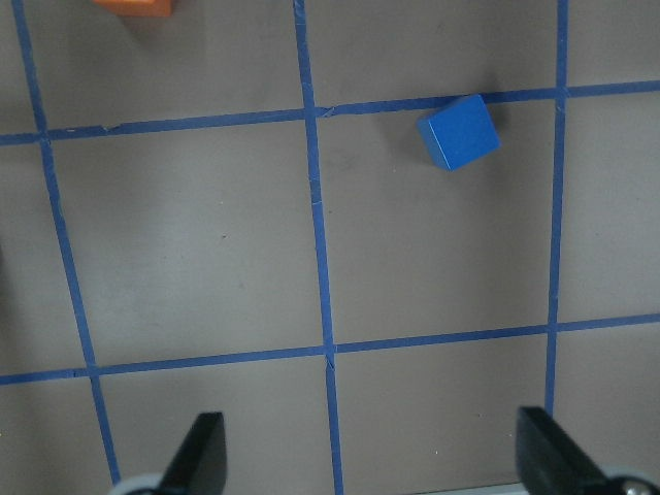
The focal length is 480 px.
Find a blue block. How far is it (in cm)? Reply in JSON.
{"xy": [459, 134], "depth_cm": 40.4}
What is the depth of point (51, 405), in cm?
50.1
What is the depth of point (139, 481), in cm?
52.9
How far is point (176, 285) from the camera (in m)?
0.478
